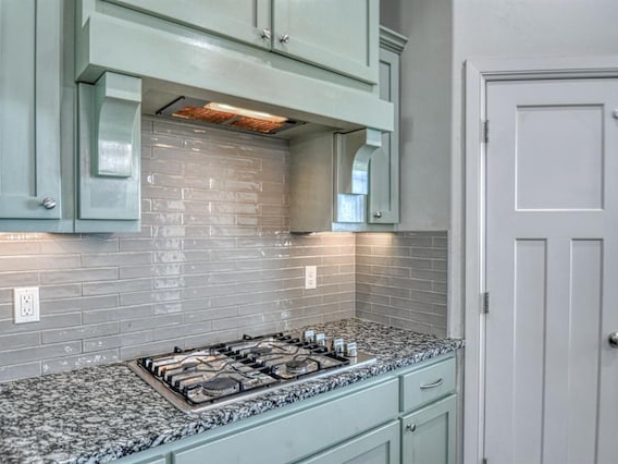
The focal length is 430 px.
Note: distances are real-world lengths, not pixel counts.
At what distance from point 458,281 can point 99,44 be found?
1.72m

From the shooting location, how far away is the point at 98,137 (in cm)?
123

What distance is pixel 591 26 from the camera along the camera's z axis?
6.38 ft

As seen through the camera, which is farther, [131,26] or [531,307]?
[531,307]

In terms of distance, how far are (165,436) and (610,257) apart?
1920 millimetres

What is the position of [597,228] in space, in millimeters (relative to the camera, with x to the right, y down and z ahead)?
(1267, -17, 1910)

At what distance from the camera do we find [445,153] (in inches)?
80.8

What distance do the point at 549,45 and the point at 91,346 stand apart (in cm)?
231

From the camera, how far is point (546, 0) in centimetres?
196

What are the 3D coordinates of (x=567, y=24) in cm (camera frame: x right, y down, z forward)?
(117, -94, 196)

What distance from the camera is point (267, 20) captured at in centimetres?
151

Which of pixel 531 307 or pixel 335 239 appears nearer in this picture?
pixel 531 307

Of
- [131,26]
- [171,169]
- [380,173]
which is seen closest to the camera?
[131,26]

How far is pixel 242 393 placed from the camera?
130 centimetres

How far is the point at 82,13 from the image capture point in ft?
3.89

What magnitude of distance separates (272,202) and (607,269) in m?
1.53

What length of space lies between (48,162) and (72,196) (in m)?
0.11

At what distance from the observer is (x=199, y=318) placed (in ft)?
5.97

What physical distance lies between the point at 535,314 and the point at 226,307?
1406 millimetres

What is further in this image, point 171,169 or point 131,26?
point 171,169

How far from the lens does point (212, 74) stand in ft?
4.36

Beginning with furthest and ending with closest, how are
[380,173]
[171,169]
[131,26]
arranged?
[380,173] → [171,169] → [131,26]

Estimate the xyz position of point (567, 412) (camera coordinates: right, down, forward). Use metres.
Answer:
(1.16, 0.81, 1.96)
